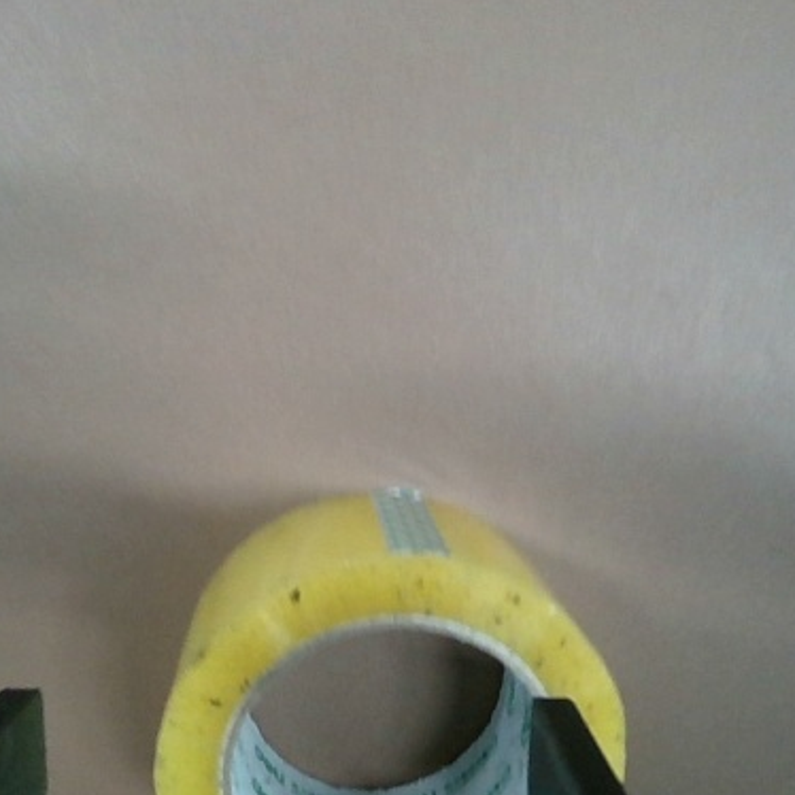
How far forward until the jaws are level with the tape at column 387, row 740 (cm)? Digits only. 6.8
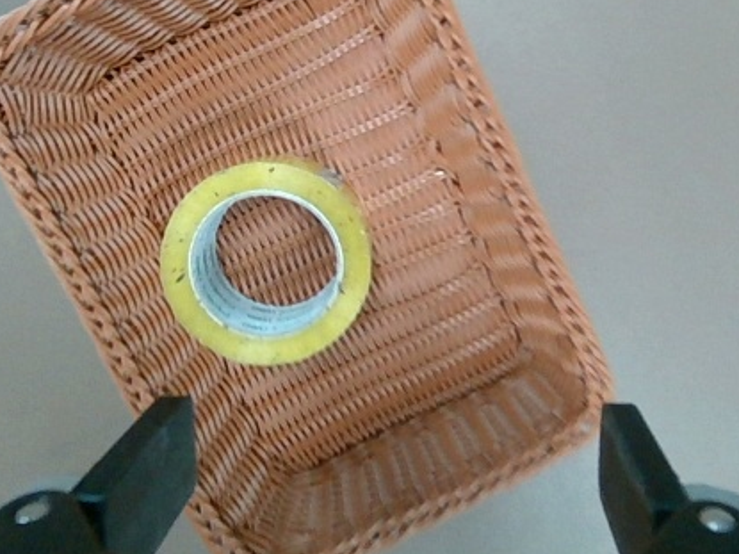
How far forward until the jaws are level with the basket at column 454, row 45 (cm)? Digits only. 21.3
